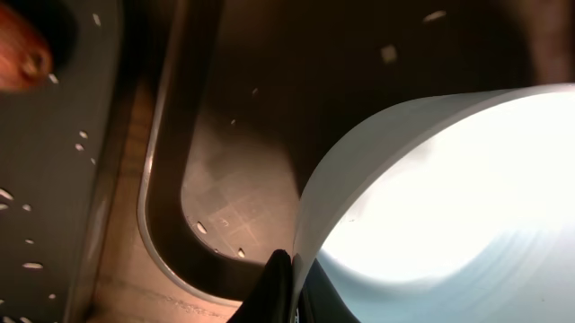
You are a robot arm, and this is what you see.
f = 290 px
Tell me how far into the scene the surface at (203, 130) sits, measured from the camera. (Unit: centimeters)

Approx. 12.4cm.

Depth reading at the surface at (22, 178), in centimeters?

Approx. 11.9cm.

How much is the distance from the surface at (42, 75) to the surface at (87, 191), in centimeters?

Approx. 5.0cm.

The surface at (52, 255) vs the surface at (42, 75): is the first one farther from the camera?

Yes.

